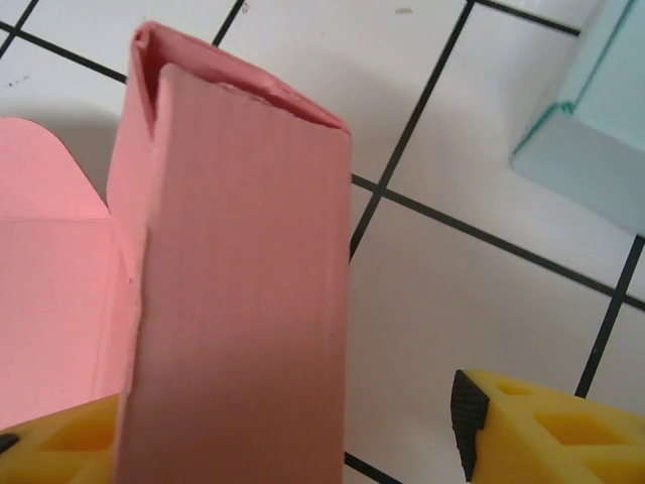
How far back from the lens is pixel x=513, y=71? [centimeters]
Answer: approximately 17.0 centimeters
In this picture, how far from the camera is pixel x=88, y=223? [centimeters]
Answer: approximately 16.5 centimeters
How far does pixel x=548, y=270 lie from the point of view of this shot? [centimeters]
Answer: approximately 15.4 centimeters
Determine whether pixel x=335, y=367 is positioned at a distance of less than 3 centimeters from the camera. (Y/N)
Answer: N
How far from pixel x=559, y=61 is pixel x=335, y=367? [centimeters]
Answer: approximately 17.6 centimeters
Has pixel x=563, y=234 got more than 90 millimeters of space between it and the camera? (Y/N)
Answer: Y
